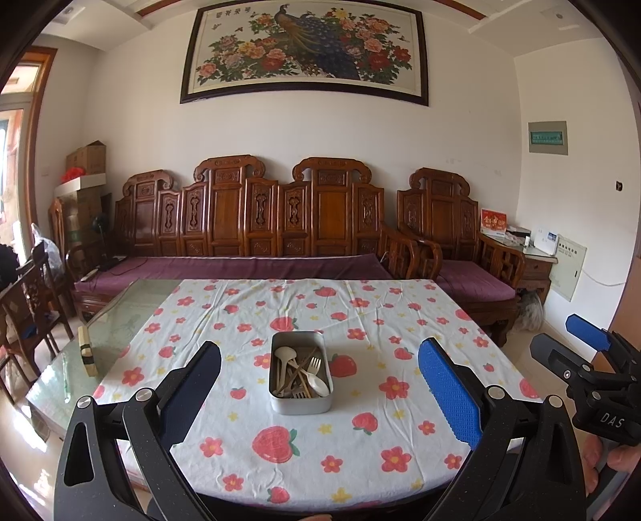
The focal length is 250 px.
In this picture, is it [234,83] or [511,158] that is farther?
[511,158]

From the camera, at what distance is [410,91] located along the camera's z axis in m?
1.311

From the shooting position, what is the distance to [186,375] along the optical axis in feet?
0.263

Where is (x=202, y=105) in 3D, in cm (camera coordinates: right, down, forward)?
(-83.9, -118.7, 130.5)

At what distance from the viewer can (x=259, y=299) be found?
823 mm

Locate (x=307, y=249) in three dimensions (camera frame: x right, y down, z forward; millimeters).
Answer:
(-85, -153, 1589)

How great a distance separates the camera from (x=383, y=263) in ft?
4.806

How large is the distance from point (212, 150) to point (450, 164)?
5.652 feet

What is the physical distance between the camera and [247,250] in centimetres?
156.7

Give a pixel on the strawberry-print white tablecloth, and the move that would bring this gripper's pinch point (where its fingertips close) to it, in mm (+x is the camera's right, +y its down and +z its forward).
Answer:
(361, 445), offset (72, 268, 222)

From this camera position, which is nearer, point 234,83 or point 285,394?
point 285,394

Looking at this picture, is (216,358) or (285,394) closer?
(216,358)

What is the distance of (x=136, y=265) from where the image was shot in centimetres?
134.8

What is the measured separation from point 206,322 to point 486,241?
1.788 m

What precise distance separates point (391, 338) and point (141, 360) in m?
0.681

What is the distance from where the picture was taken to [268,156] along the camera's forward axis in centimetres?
149.0

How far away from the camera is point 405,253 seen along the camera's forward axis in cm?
120.5

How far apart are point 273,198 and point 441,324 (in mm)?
1249
